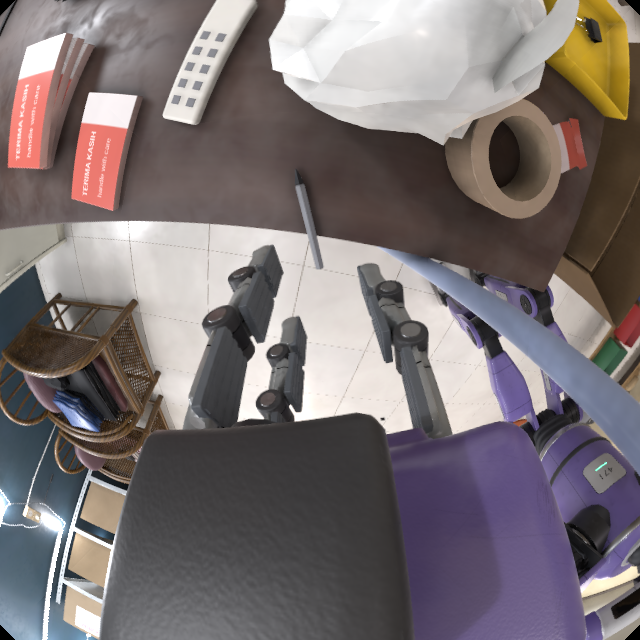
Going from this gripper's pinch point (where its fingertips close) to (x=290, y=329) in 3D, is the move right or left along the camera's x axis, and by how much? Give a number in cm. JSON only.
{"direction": "left", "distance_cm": 2.3}

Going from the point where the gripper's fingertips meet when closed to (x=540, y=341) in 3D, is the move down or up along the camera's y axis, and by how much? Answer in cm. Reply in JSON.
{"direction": "down", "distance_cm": 2.1}

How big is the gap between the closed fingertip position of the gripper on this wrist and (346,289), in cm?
99.4

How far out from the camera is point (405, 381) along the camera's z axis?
0.324ft

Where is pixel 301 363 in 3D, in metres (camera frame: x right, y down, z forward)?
(-0.012, 0.028, 0.169)

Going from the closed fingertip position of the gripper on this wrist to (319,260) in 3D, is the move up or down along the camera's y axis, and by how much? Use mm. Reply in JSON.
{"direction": "up", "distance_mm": 48}

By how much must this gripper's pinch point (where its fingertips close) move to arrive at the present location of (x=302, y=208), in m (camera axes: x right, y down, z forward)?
(-0.019, -0.089, 0.067)

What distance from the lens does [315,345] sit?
4.342 feet

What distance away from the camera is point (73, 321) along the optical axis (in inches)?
46.62

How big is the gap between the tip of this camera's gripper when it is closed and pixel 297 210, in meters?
0.121

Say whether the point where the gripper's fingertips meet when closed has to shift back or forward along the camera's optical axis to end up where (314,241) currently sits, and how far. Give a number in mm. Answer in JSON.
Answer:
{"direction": "forward", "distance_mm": 85}

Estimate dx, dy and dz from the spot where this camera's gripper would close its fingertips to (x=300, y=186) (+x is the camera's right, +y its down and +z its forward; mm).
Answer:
(-20, -105, 54)

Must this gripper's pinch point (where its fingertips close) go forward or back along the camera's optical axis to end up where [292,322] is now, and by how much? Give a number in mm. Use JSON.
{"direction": "forward", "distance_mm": 22}

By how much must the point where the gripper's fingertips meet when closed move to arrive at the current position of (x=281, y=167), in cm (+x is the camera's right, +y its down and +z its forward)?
(-3.7, -12.4, 5.0)

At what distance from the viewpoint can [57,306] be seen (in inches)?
43.66

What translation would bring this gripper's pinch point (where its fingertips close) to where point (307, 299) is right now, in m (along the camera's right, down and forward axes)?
(-0.058, -0.081, 1.006)

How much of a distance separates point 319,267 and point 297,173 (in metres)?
0.092

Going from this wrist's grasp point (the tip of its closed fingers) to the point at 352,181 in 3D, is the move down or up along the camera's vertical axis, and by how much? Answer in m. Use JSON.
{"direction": "up", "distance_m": 0.114}
